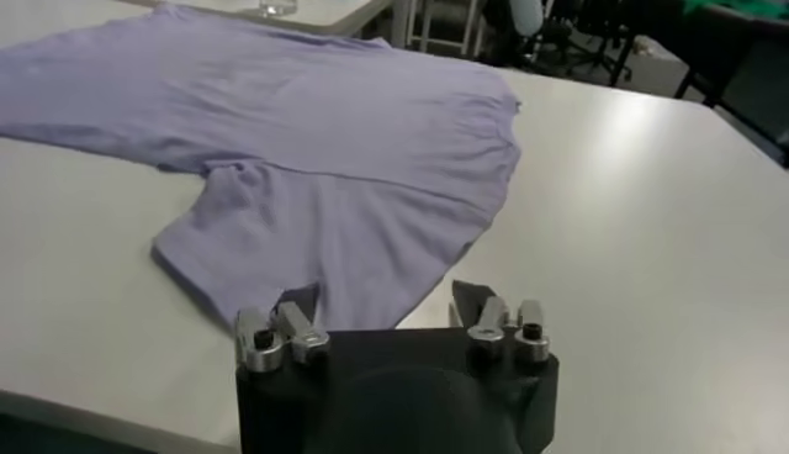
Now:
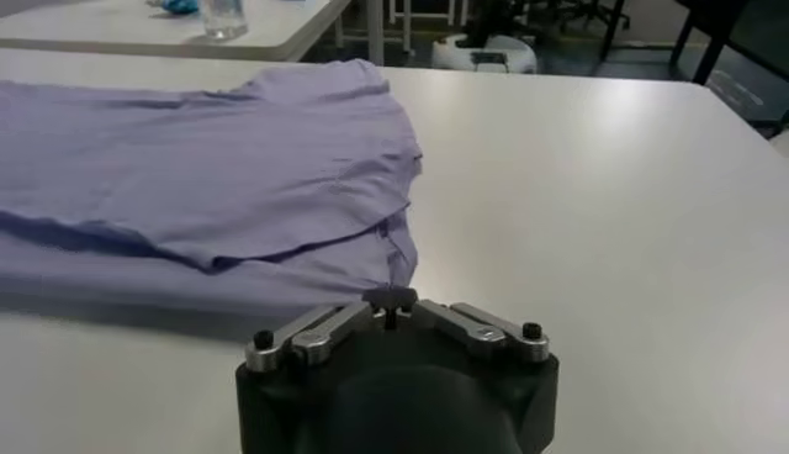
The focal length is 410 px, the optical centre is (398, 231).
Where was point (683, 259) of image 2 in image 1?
[690, 224]
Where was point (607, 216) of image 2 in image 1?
[625, 187]
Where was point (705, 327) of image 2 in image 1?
[708, 271]
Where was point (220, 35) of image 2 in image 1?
[271, 10]
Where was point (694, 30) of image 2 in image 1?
[690, 87]
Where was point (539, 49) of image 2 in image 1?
hidden
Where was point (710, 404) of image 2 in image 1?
[712, 319]
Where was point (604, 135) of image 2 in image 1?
[622, 131]
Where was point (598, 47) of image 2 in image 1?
hidden
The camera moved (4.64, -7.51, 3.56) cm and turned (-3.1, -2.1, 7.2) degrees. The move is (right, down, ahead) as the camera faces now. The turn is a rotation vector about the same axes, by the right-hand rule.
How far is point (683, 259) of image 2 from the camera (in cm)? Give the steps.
Same point in image 1: (690, 224)
Lens distortion: small
Corrected for the turn = (690, 224) rotated by (3.1, 2.1, -7.2) degrees = (710, 163)
Disparity in y = 163 - 259 = -96 px
Pixels from centre = 163 - 231 = -68 px
Depth = (focal length · move down - pixels from centre · move ahead) / disparity = (410 · (-7.51) - (-68) · 3.56) / (-96) = (-3079.1 - (-242.08)) / (-96) = -2837.02 / (-96) = 29.6 cm
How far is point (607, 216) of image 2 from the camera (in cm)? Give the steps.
Same point in image 1: (625, 187)
Lens distortion: small
Corrected for the turn = (625, 187) rotated by (3.1, 2.1, -7.2) degrees = (638, 133)
Disparity in y = 133 - 216 = -83 px
Pixels from centre = 133 - 231 = -98 px
Depth = (focal length · move down - pixels from centre · move ahead) / disparity = (410 · (-7.51) - (-98) · 3.56) / (-83) = (-3079.1 - (-348.88)) / (-83) = -2730.22 / (-83) = 32.9 cm
